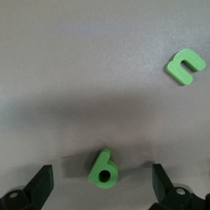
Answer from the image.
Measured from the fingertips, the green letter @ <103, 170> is 0.8 cm away.
